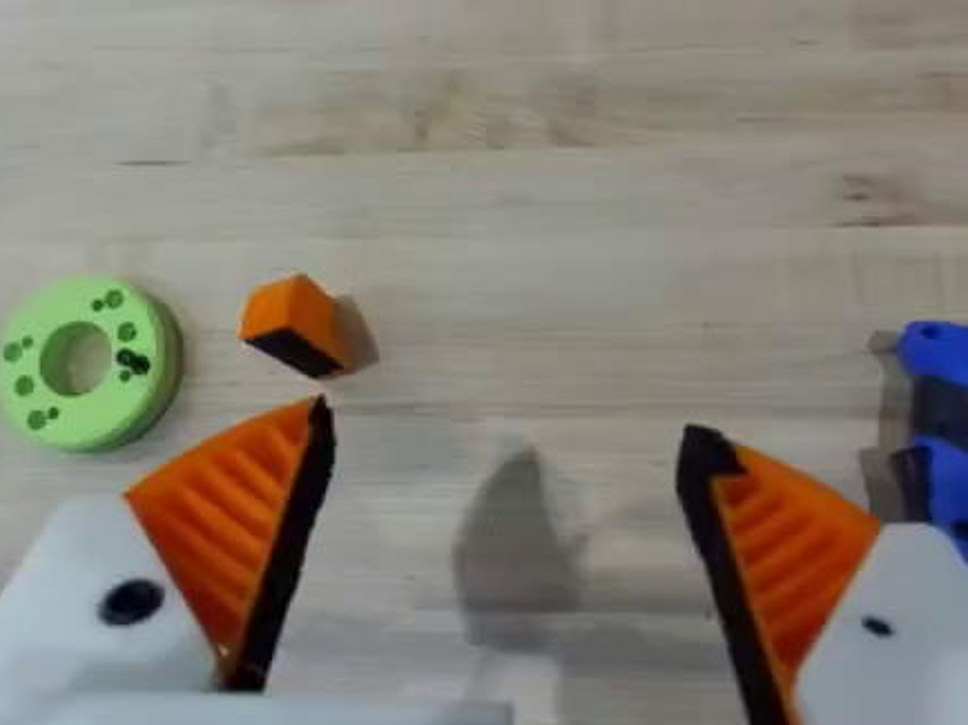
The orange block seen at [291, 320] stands 8.7 cm high.
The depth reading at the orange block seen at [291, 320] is 32.2 cm.
